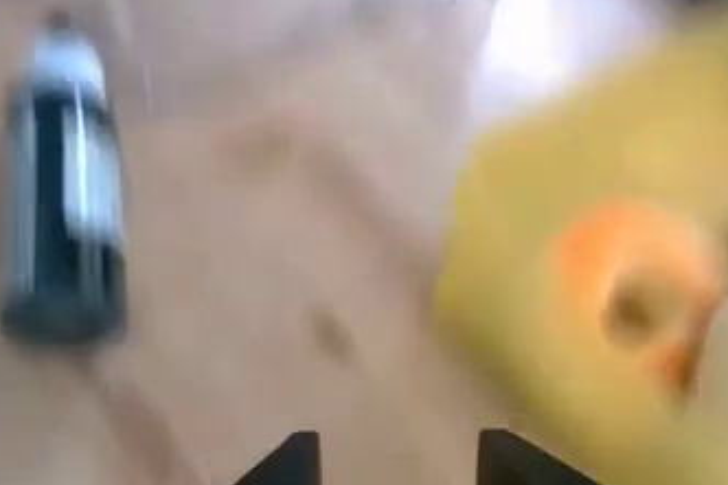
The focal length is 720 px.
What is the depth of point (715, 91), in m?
0.322
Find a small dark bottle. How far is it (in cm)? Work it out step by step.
Pixel: (66, 262)
Opposite edges: (12, 179), (119, 179)
Apparent size = 119 - 12 = 107 px
Physical size: about 3.0 cm
Distance from the camera = focal length * physical size / apparent size = 720 * 3.0 / 107 = 20.2 cm
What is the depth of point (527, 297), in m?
0.221
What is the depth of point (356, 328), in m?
0.237
